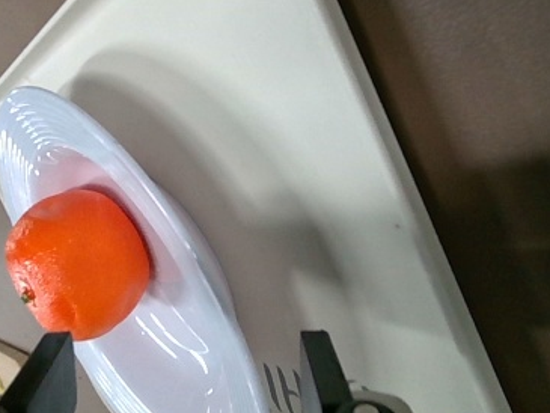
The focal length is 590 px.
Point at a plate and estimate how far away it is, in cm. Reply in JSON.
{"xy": [172, 373], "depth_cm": 30.8}
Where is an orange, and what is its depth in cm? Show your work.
Pixel: (79, 266)
Edges: (36, 203), (121, 320)
Span in pixels = sqrt((121 - 36)**2 + (320 - 203)**2) = 145 px
Actual span ~ 7.1 cm
Distance = focal length * actual span / span in pixels = 590 * 7.1 / 145 = 28.9 cm
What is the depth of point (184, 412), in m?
0.289
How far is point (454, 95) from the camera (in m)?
0.142
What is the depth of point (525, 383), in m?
0.160
